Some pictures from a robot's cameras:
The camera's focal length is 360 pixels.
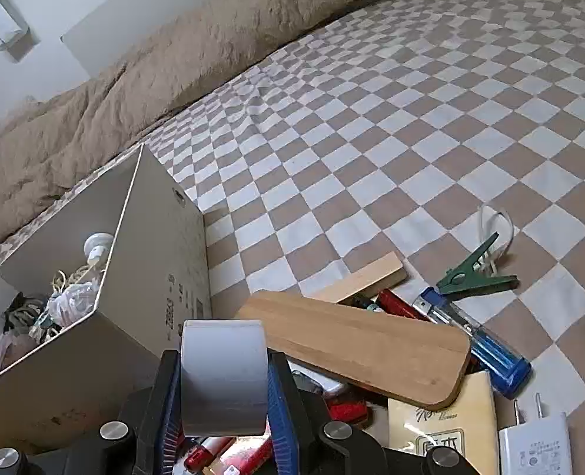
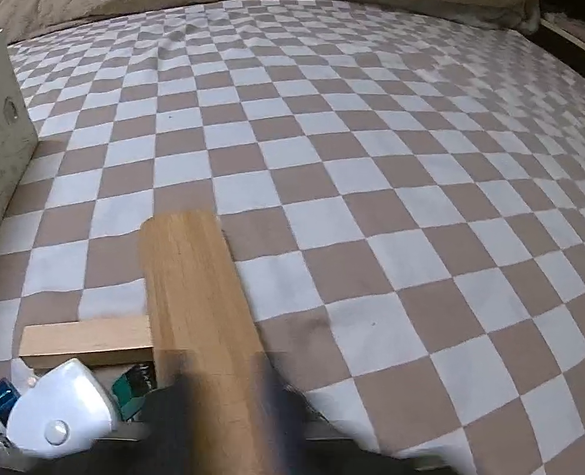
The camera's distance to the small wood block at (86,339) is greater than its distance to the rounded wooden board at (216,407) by 1.0 inches.
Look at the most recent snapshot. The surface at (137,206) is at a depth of 8.3 inches.
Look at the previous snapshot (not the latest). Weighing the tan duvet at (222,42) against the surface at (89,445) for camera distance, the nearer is the surface at (89,445).
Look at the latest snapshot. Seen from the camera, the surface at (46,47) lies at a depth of 18.7 inches.
